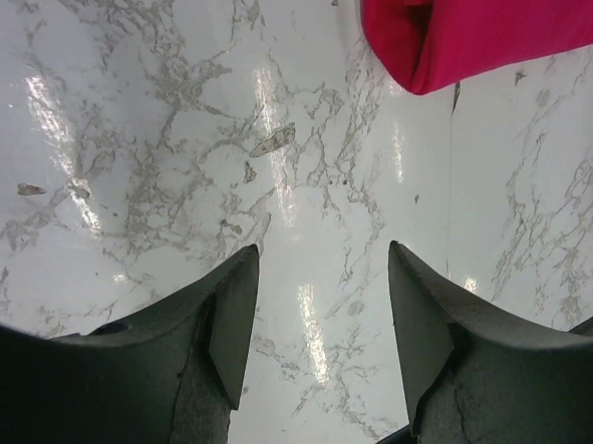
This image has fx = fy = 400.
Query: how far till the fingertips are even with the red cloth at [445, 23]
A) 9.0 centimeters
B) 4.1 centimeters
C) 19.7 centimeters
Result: A
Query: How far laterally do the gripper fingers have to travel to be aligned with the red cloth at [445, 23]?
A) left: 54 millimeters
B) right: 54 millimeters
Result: B
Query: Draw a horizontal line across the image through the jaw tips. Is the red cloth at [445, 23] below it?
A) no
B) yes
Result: A
